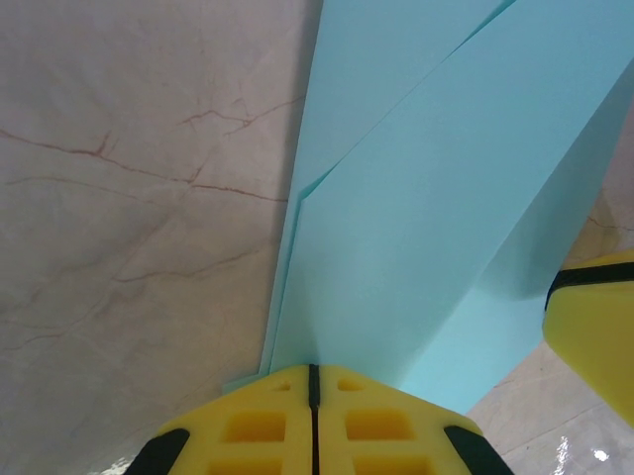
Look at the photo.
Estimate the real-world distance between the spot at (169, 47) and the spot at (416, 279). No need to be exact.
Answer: 3 inches
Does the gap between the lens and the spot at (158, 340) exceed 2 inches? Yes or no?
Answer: Yes
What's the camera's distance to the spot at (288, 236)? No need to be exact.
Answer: 3 inches
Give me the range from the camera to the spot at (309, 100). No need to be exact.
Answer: 3 inches
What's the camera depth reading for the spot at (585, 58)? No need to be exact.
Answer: 4 inches
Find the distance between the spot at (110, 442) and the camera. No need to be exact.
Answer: 3 inches
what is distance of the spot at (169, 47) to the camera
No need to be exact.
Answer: 2 inches
